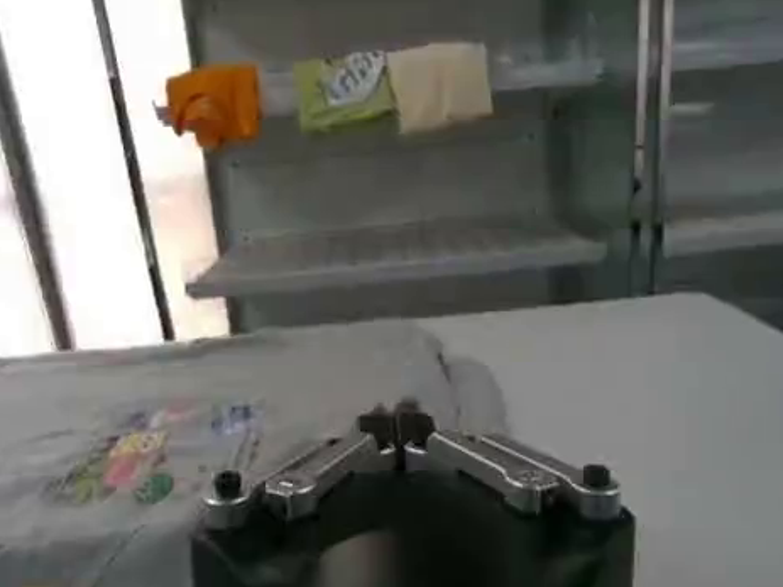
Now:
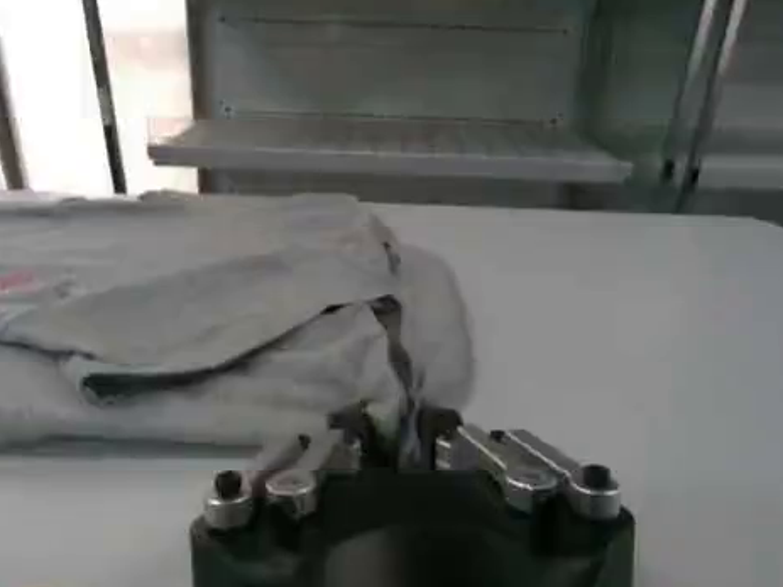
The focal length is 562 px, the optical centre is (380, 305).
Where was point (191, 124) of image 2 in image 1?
[217, 259]
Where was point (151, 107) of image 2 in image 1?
[183, 249]
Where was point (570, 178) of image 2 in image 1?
[554, 262]
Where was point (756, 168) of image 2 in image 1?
[716, 231]
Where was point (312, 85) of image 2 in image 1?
[317, 209]
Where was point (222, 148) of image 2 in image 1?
[248, 277]
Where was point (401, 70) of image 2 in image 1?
[393, 186]
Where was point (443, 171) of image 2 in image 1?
[442, 272]
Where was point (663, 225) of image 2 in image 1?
[620, 309]
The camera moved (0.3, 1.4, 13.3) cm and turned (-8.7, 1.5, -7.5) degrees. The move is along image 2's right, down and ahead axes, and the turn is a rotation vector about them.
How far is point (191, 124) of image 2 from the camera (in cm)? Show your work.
Match in image 1: (217, 259)
Lens distortion: small
With the camera's turn undone = (217, 259) rotated by (8.7, -1.5, 7.5) degrees = (210, 148)
Parallax in y = 148 − 124 = 24 px
Pixels from centre = 148 − 305 = -157 px
Depth = (focal length × move down − pixels from centre × move ahead) / parallax = (562 × 1.4 − (-157) × 13.3) / 24 = (786.8 − (-2088.1)) / 24 = 2874.9 / 24 = 119.8 cm
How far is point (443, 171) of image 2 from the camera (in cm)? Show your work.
Match in image 1: (442, 272)
Lens distortion: small
With the camera's turn undone = (442, 272) rotated by (8.7, -1.5, 7.5) degrees = (438, 193)
Parallax in y = 193 − 171 = 22 px
Pixels from centre = 193 − 305 = -112 px
Depth = (focal length × move down − pixels from centre × move ahead) / parallax = (562 × 1.4 − (-112) × 13.3) / 22 = (786.8 − (-1489.6)) / 22 = 2276.4 / 22 = 103.5 cm
